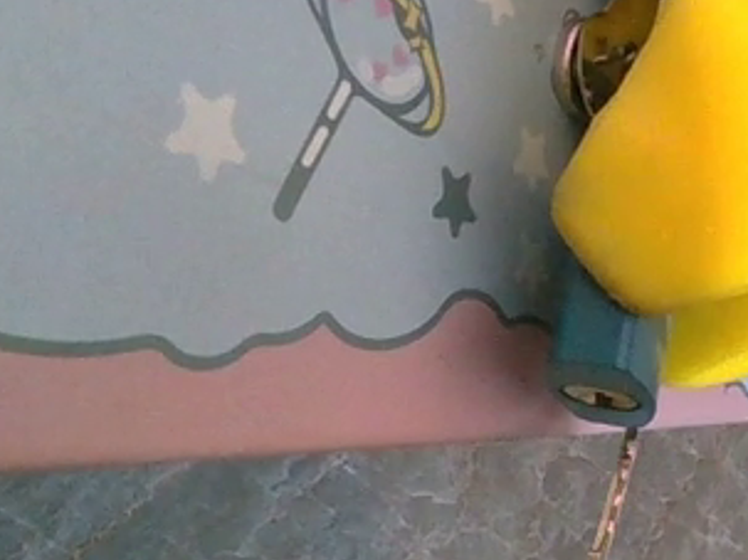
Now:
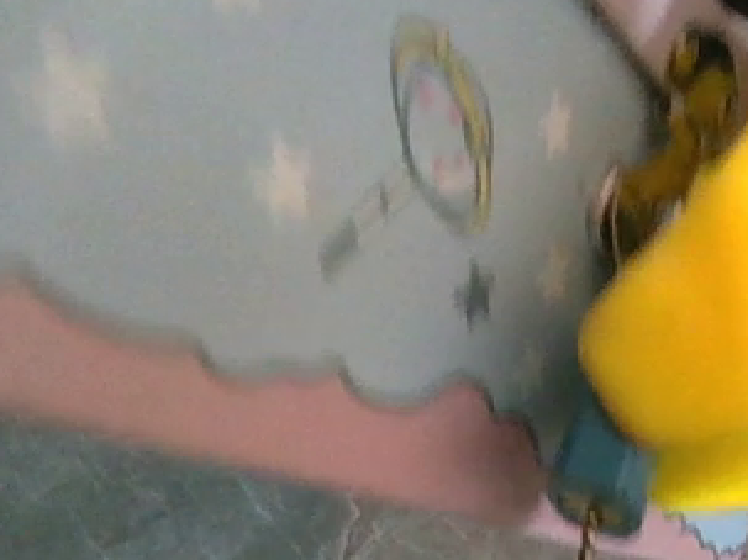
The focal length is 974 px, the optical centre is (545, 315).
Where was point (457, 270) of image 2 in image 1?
moved
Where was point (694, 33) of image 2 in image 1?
moved
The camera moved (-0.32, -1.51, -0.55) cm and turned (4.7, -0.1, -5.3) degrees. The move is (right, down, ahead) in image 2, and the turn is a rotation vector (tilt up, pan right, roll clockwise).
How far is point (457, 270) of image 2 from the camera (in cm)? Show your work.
In image 1: it moved, so can't triangulate
Depth by eye: about 9.7 cm
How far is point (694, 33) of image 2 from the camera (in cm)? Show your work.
In image 1: it moved, so can't triangulate
Depth by eye: about 12.1 cm
